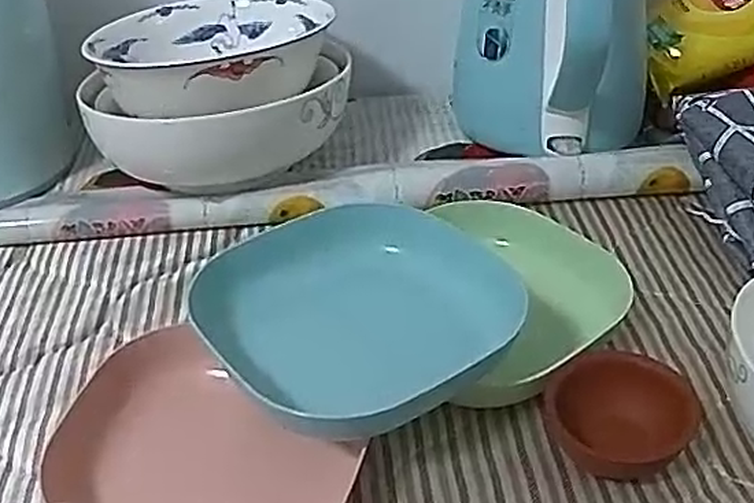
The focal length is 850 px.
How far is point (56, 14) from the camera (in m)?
0.607
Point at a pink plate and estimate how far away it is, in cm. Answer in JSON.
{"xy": [200, 487], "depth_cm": 35.8}
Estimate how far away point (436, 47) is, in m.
0.700
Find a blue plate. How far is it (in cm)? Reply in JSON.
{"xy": [353, 320], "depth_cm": 41.0}
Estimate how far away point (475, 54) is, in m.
0.586
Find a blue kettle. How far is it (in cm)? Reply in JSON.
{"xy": [551, 41], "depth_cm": 54.4}
